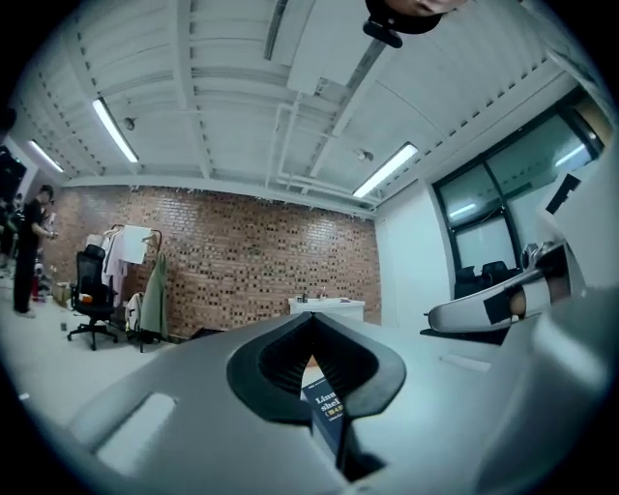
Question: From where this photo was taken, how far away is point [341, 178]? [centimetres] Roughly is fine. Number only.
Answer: 240

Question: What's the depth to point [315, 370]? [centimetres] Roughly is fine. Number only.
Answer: 36

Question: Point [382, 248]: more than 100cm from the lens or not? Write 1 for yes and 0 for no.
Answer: 1

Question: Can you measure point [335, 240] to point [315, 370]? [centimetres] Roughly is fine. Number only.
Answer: 232

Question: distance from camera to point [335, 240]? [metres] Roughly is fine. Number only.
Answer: 2.59

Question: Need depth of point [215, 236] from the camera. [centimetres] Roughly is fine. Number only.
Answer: 194

